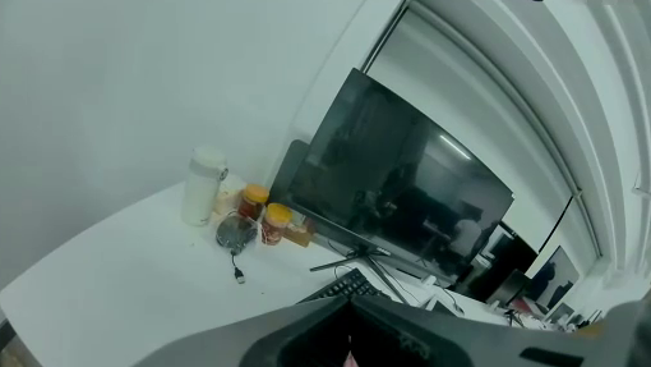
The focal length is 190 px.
<question>Tell me if the dark monitor located at [381, 174] would slide into a 18 centimeters opening without touching the sides. Format: JSON</question>
<answer>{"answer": false}</answer>
<question>Do you think the white bottle or the dark monitor located at [381, 174] is closer to the camera? Format: JSON</question>
<answer>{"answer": "white bottle"}</answer>
